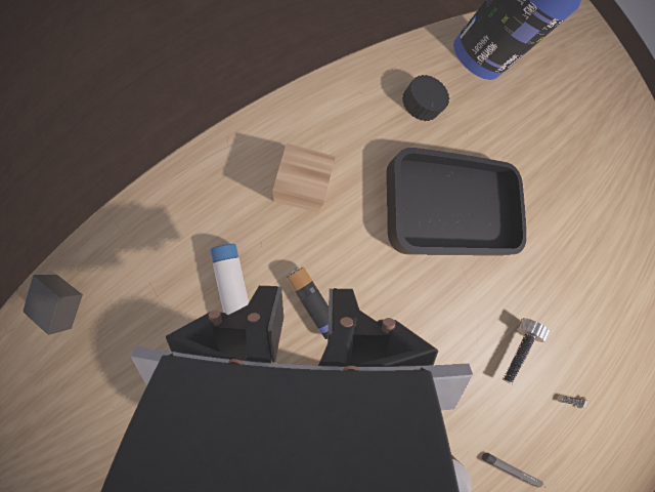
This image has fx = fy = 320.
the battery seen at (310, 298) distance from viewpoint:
0.205m
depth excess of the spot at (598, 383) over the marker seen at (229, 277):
0.061m
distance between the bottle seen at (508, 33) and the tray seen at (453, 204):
0.155m
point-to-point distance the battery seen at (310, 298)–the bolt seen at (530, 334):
0.187m
